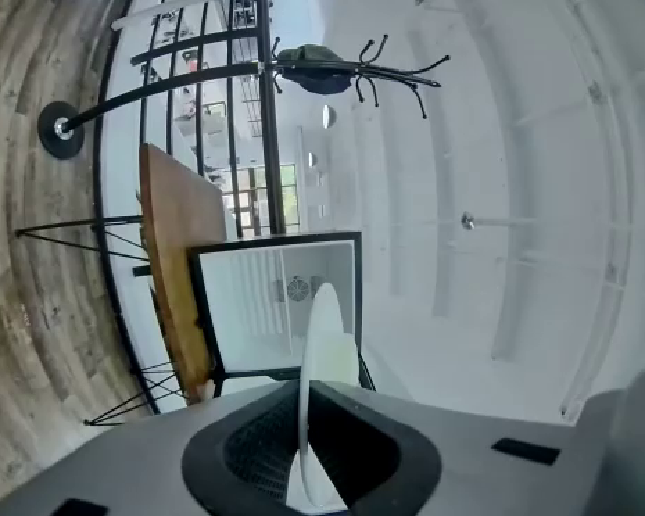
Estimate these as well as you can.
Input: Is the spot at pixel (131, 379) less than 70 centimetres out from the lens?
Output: No.
